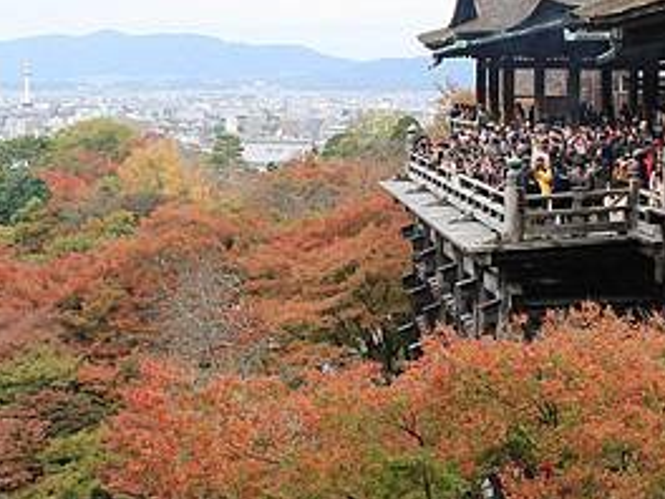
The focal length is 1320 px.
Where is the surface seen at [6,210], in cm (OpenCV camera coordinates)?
(-1574, -188, 6353)

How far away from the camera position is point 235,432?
12010mm

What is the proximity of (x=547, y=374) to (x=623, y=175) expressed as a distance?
27.6 feet

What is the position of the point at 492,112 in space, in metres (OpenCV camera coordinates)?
(3.96, -3.40, 32.71)

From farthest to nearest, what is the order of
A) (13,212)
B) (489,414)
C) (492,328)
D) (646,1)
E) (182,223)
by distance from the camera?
(13,212)
(182,223)
(492,328)
(646,1)
(489,414)

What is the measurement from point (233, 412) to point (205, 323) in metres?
15.6

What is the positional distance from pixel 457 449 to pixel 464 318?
441 inches

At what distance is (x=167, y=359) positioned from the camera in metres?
26.9

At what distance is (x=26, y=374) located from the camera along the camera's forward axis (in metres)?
26.7

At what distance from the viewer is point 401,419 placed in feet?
35.7

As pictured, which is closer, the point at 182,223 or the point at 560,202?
the point at 560,202

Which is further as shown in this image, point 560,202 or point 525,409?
point 560,202

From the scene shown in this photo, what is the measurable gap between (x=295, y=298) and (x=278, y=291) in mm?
1034

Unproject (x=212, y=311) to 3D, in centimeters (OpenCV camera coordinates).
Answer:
(-259, 133, 2869)

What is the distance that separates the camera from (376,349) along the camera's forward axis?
91.9 ft

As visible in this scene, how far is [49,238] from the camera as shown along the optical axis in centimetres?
4826

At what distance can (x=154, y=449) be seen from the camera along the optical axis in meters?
13.1

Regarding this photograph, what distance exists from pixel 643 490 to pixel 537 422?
114cm

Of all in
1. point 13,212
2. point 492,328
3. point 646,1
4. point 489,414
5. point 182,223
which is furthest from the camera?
point 13,212

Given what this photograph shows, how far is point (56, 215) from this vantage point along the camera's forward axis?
50.5 meters

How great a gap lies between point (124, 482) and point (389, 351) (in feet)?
41.5

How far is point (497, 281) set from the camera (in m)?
19.2

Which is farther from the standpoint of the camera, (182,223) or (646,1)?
(182,223)
